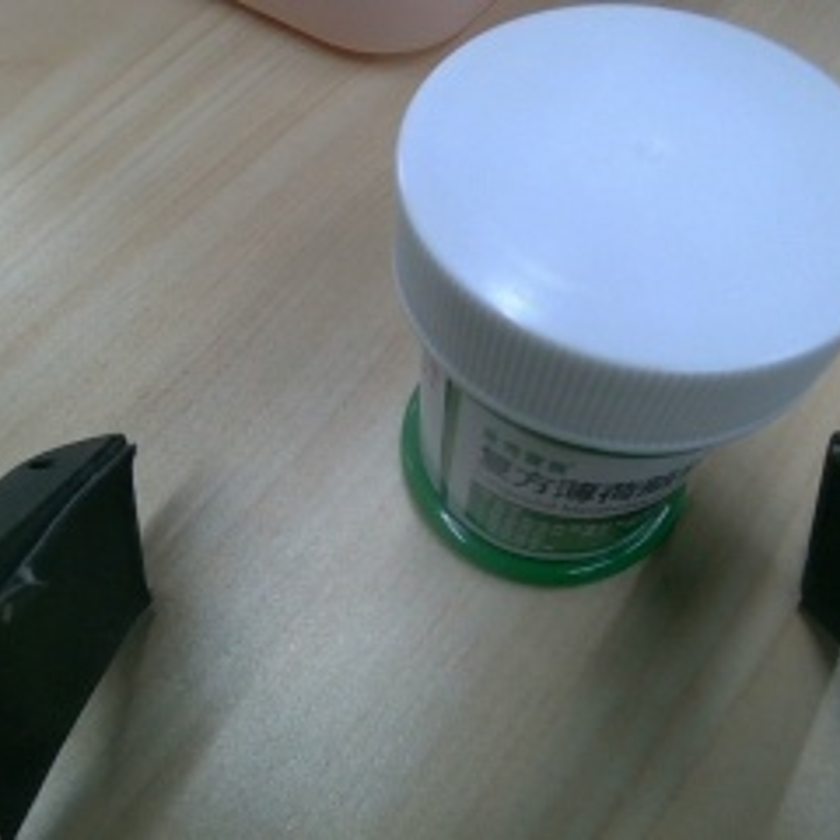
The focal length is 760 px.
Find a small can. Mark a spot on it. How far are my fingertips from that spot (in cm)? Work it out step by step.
Where the fingertips would meet: pixel (464, 470), depth ≈ 11.4 cm
Small can: pixel (652, 204), depth ≈ 5.9 cm
Ahead = object depth - fingertip depth = 5.9 - 11.4 = -5.5 cm
Right of the fingertips ≈ 1.0 cm
Down from the fingertips ≈ -2.4 cm
Distance = √(ahead² + right² + down²) = √((-5.5)² + 1.0² + (-2.4)²) = 6.1 cm
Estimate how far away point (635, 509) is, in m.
0.083
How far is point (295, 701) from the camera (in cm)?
9.3
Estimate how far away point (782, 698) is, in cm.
9.4
